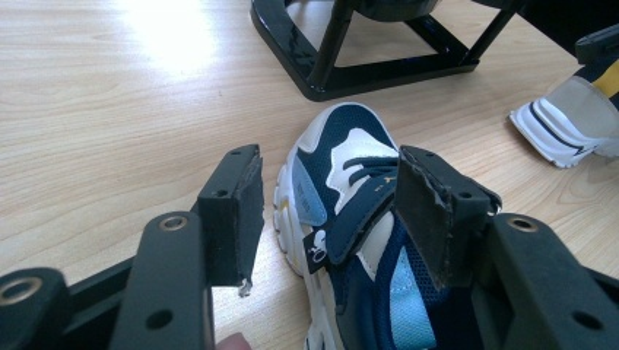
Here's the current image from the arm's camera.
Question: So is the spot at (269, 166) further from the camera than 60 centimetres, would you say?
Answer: No.

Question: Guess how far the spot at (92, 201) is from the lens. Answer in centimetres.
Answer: 18.7 centimetres.

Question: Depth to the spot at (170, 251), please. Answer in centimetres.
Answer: 6.3 centimetres.

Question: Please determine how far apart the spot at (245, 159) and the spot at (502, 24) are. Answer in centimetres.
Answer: 39.8 centimetres.

